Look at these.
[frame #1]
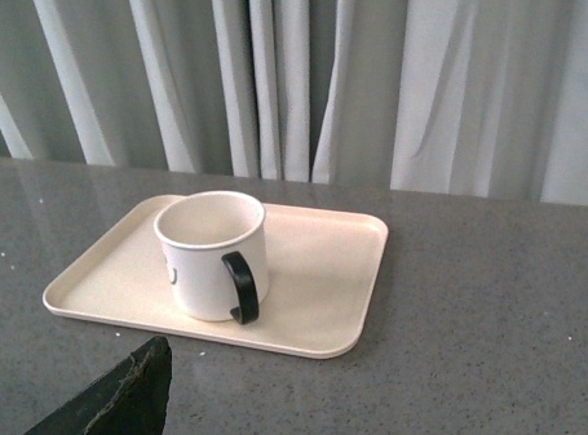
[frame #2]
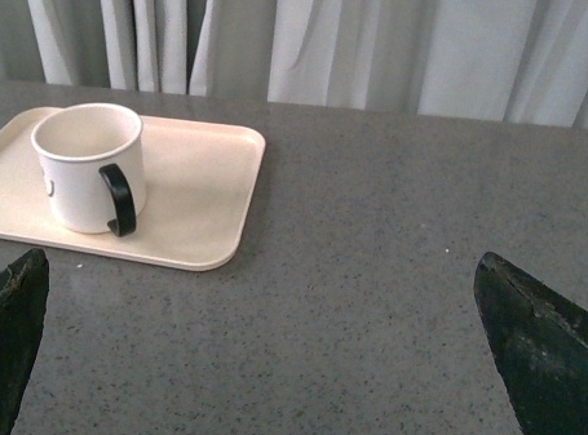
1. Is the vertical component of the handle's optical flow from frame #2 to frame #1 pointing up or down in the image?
down
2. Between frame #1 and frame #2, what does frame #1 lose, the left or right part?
right
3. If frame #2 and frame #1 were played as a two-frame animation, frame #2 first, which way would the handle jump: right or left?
right
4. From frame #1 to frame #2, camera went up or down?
down
